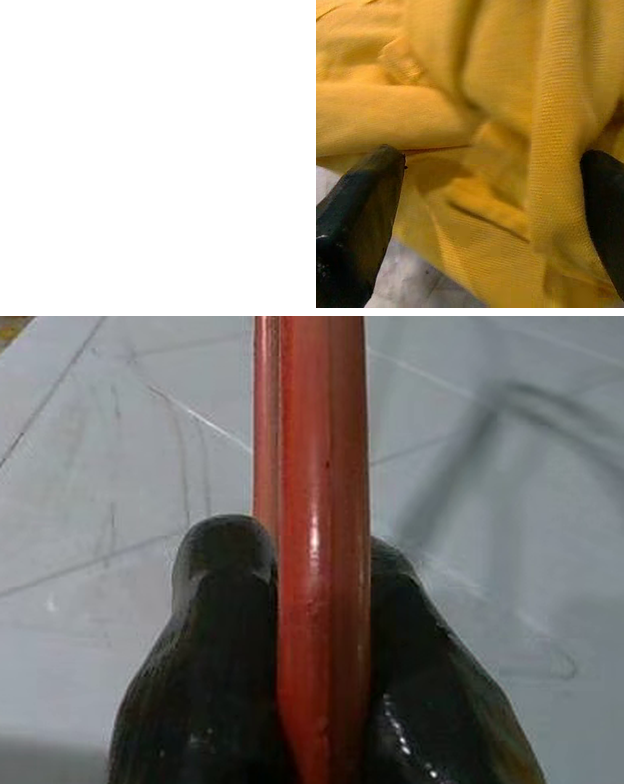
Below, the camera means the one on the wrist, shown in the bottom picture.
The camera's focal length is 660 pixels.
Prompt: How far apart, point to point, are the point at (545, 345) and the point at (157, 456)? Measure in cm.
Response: roughly 24.3 centimetres

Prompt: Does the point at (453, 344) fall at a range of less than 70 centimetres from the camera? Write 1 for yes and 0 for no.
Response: 1

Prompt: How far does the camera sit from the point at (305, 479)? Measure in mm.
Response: roughly 65 millimetres

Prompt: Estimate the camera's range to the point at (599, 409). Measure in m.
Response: roughly 0.301 metres

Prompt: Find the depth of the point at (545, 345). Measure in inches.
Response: roughly 14.1 inches

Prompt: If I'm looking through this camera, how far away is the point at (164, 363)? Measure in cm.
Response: roughly 26.6 centimetres

